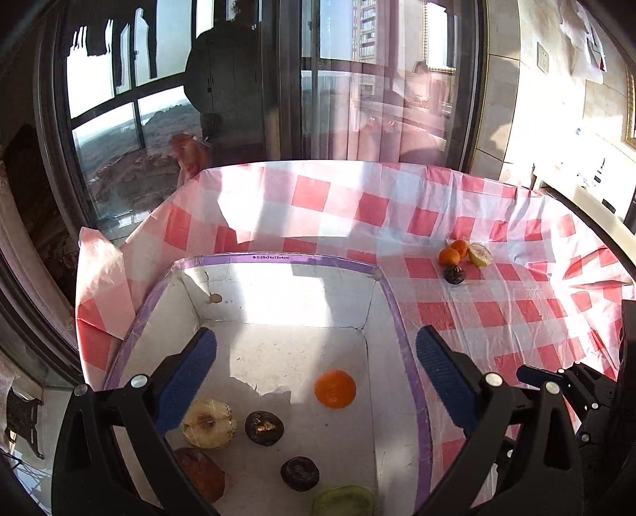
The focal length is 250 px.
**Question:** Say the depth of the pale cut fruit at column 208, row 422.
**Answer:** about 0.198 metres

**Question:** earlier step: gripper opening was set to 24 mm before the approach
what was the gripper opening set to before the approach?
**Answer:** it was set to 24 mm.

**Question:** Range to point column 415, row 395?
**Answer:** about 0.159 metres

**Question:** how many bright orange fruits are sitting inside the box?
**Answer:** there's one bright orange fruit inside the box.

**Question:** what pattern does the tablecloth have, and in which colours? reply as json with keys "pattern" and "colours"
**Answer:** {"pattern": "checkered", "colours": ["red", "white"]}

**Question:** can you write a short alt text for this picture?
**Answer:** a robot gripper reaches over an open box of assorted fruit on a table by a sunny window.

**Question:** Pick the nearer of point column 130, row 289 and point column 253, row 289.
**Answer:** point column 130, row 289

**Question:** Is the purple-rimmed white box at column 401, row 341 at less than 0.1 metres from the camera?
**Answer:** nope

